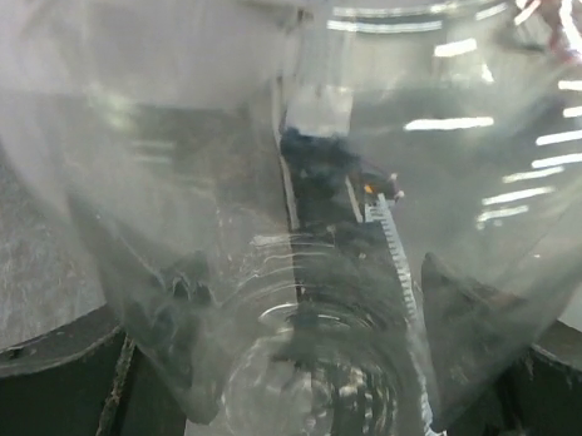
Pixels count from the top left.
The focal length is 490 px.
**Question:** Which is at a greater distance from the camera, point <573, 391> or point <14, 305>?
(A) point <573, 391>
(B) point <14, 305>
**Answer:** B

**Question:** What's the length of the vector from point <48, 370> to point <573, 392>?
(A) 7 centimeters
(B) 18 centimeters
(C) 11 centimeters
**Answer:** A

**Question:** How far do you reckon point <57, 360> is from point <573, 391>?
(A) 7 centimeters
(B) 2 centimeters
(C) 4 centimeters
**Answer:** A

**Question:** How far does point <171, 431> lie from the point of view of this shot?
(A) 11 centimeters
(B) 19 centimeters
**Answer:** A

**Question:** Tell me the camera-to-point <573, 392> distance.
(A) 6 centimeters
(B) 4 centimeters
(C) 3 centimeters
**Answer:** A

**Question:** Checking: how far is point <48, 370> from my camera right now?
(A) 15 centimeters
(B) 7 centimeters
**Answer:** B

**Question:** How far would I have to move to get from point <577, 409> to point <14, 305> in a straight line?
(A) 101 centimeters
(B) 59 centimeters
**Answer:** B

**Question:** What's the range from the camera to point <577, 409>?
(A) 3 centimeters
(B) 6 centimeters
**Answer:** B

